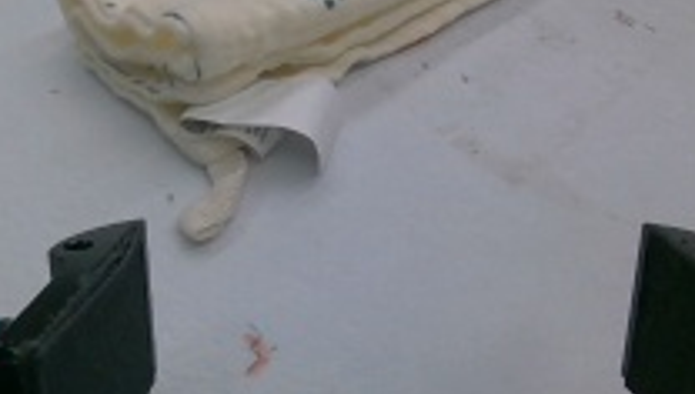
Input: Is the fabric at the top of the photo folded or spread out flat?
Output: Folded in layers
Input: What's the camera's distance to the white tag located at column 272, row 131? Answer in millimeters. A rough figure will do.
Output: 207 mm
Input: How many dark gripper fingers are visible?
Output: Two
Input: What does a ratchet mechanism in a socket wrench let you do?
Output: It lets you keep turning a fastener in one direction by swinging the handle back and forth without lifting the tool off.
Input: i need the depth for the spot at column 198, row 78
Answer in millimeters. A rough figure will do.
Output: 195 mm
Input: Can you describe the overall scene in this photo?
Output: A cream-coloured cloth with a tag and a small fabric loop at its corner lies on a pale, slightly stained surface. Two dark gripper fingers come in from the left and right edges, and there is a small reddish mark on the surface between them.
